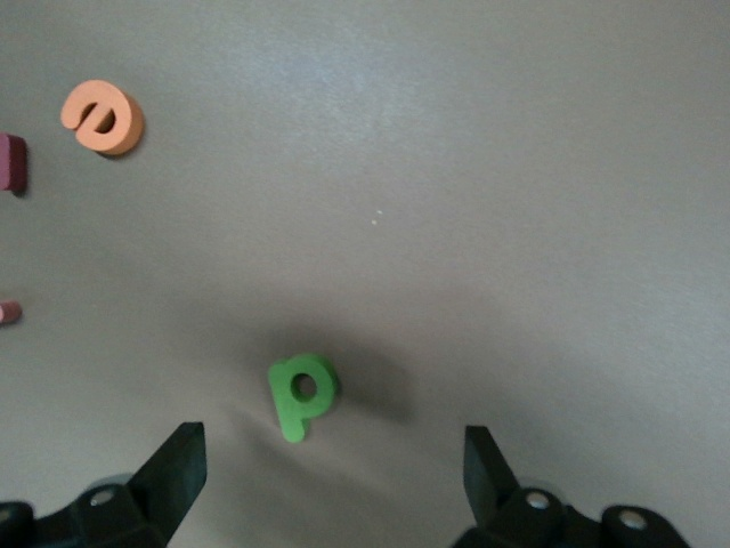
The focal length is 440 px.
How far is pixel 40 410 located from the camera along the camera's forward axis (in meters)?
0.19

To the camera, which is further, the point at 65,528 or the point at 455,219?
the point at 455,219

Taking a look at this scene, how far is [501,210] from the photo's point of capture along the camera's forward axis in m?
0.17

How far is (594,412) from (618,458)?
0.02 m

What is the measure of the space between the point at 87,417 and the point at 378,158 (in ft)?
0.53

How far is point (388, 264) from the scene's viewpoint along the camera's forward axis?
17.3 cm

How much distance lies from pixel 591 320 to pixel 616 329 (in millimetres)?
11

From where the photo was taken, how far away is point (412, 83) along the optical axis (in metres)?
0.17

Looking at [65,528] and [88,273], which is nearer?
[65,528]

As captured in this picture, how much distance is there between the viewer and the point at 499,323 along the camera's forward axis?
173 mm

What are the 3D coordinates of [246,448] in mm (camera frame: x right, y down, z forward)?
(-50, 72, 183)

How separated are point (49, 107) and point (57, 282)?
0.228 feet

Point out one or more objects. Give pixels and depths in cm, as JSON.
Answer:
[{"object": "green letter", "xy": [301, 394], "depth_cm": 17.7}]

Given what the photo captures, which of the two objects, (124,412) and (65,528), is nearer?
(65,528)

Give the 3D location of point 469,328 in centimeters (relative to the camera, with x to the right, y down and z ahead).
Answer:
(4.0, 2.1, 17.4)

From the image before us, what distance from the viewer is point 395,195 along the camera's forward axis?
0.17 m

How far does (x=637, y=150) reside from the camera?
164 millimetres

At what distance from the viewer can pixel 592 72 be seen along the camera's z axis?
0.16m
